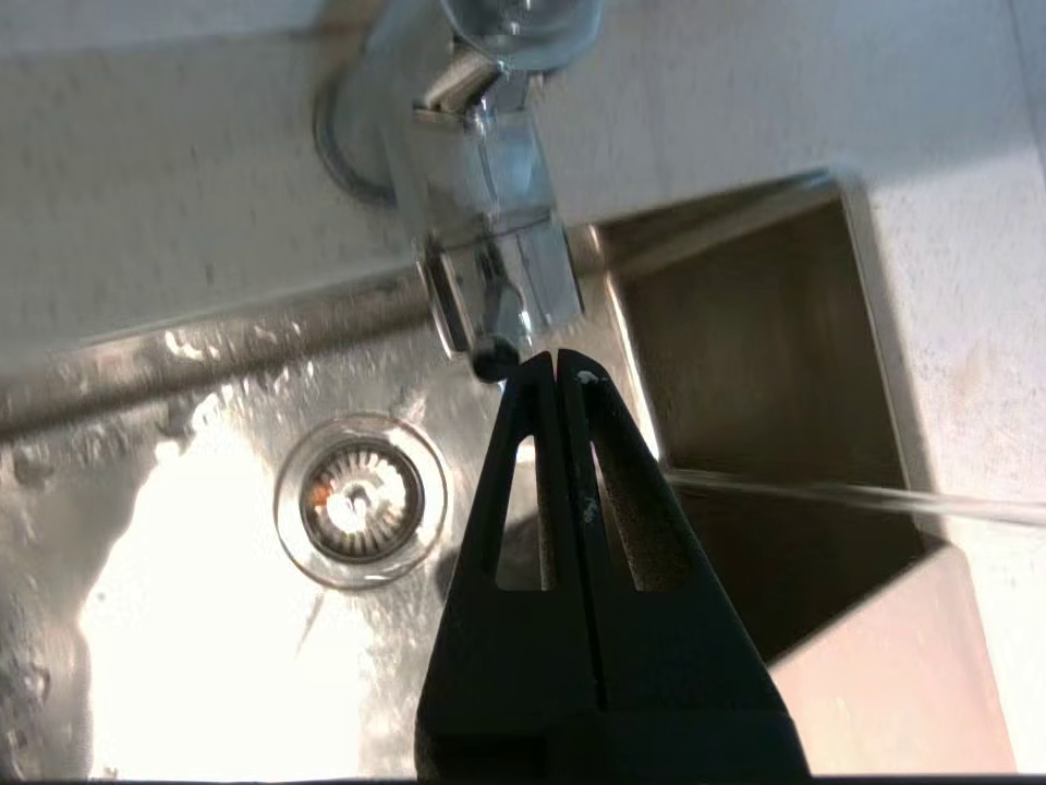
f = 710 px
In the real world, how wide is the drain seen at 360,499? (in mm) 115 mm
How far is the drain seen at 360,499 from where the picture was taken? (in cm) 48.4 cm
